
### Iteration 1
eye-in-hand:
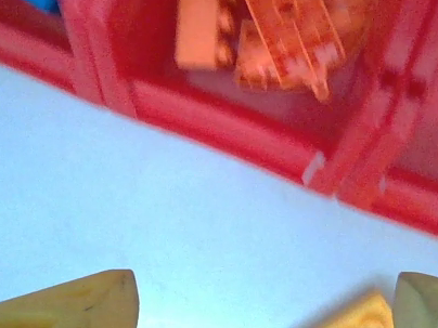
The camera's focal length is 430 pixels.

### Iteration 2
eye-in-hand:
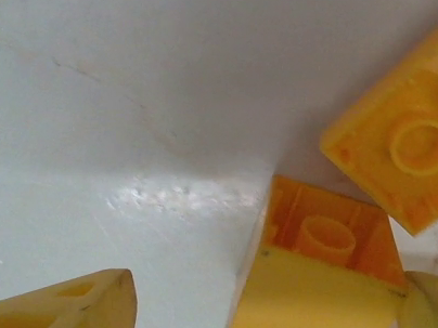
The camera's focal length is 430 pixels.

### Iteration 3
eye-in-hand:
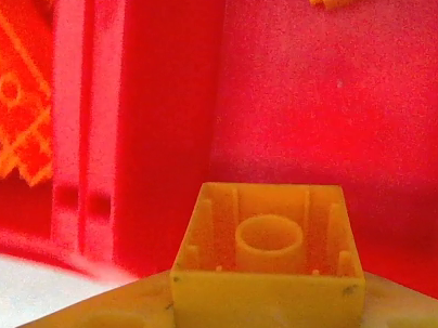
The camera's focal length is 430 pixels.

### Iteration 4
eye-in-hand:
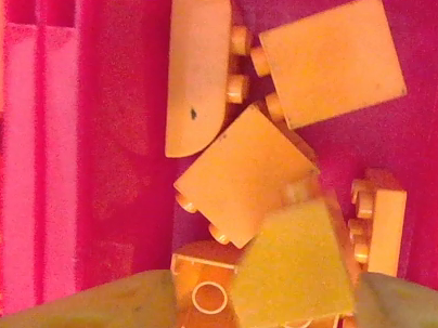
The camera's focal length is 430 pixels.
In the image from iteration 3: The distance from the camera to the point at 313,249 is ten centimetres.
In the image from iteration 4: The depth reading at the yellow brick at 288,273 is eleven centimetres.
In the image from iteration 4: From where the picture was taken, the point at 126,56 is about eleven centimetres away.
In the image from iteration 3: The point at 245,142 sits eighteen centimetres from the camera.
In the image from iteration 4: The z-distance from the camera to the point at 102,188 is eleven centimetres.
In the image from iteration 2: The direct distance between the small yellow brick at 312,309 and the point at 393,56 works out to six centimetres.
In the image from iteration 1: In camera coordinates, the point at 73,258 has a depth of twenty-seven centimetres.
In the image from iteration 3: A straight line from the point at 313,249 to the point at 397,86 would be nine centimetres long.
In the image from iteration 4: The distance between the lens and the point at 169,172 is sixteen centimetres.
